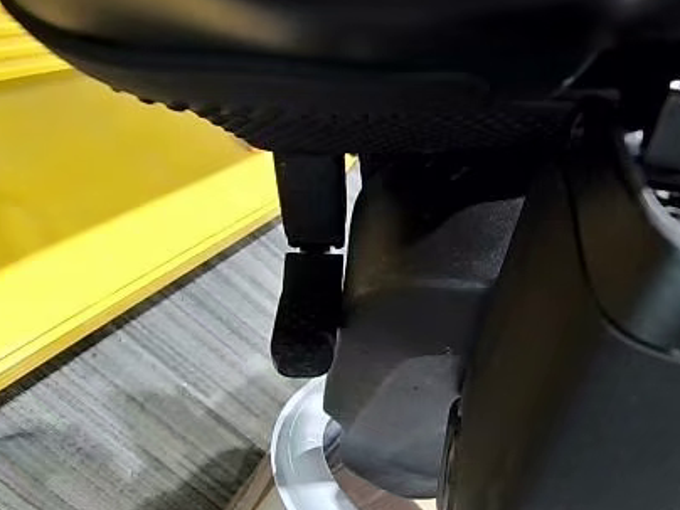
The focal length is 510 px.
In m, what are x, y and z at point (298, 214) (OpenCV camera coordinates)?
(-0.009, -0.010, 0.127)

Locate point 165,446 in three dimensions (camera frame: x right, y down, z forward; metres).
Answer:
(-0.224, 0.254, 0.731)

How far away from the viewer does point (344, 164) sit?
0.12 meters

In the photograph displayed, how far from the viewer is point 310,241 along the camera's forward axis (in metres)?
0.13

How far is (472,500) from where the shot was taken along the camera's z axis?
0.08 m

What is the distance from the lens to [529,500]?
0.07 meters

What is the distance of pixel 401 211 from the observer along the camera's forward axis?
97mm

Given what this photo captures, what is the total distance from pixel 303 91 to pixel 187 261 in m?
0.63

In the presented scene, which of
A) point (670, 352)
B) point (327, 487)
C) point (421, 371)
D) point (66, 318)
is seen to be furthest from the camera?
point (66, 318)

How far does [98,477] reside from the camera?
67.9 cm

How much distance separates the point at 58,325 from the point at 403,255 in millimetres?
539

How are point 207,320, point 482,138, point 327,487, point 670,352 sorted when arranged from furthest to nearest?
point 207,320
point 327,487
point 482,138
point 670,352

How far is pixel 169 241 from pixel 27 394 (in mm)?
256

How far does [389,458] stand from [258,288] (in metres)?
0.83

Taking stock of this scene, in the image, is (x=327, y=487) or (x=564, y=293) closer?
(x=564, y=293)

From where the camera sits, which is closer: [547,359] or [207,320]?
[547,359]

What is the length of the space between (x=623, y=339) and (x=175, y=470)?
0.76m

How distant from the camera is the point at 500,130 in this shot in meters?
0.06

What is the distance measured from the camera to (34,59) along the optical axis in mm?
291

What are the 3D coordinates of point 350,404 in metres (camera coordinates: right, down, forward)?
(0.003, 0.036, 0.123)

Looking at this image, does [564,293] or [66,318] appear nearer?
[564,293]

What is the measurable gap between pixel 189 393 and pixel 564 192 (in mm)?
795

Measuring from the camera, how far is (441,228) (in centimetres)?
9.0
